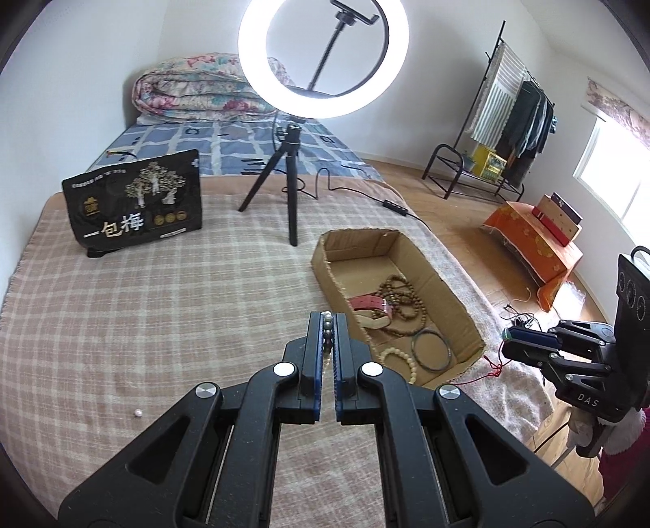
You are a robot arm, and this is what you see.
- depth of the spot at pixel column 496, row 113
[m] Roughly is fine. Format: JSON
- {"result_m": 1.5}
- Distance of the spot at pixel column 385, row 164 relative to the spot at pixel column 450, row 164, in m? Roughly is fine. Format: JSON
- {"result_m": 0.6}
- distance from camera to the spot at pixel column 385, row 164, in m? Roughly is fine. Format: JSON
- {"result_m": 2.0}
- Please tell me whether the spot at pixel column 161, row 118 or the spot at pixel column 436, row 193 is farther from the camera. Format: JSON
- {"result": "spot at pixel column 436, row 193"}
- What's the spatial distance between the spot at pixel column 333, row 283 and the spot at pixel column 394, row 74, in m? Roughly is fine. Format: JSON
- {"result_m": 0.3}
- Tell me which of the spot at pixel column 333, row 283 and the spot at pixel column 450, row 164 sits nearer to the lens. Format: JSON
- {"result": "spot at pixel column 333, row 283"}
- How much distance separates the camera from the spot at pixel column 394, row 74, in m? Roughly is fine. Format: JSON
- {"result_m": 0.3}
